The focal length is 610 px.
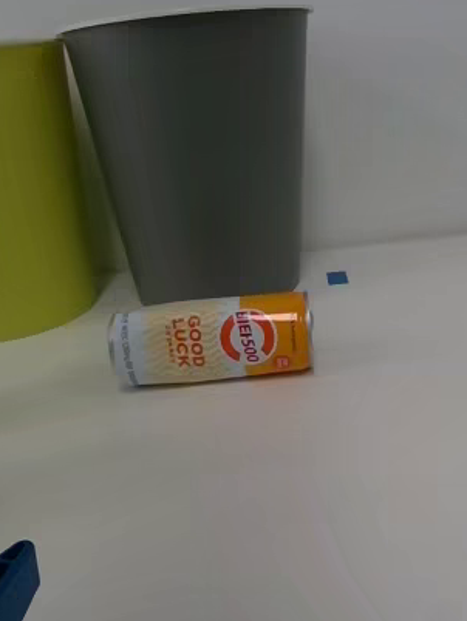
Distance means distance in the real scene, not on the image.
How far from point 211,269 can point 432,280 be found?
0.670 ft

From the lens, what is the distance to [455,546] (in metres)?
0.24

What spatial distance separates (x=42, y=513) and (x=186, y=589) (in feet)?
0.33

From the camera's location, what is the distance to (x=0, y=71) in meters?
0.47

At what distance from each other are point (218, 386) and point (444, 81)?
0.42 meters

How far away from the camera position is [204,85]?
1.493 ft

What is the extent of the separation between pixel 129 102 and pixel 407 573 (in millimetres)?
380

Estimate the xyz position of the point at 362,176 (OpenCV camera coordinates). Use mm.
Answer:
(139, -142, 664)

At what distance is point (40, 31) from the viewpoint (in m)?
0.62

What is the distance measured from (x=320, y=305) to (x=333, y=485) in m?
0.26

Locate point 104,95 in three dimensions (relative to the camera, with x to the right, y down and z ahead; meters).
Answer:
(-0.096, -0.161, 0.479)

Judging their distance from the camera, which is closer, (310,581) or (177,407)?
(310,581)

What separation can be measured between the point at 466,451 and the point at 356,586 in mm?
109

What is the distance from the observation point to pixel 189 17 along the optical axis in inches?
17.05

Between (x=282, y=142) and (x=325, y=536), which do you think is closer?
(x=325, y=536)

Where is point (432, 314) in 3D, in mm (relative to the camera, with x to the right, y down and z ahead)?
(158, 3, 477)

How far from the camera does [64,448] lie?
0.36 metres

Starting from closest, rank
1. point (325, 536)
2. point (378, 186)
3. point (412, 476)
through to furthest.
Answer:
point (325, 536), point (412, 476), point (378, 186)

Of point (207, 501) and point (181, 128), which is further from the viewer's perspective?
point (181, 128)

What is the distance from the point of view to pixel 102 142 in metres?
0.51

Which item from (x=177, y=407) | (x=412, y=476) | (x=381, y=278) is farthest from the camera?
(x=381, y=278)

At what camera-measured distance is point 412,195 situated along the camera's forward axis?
670 mm

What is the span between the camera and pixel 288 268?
0.56m
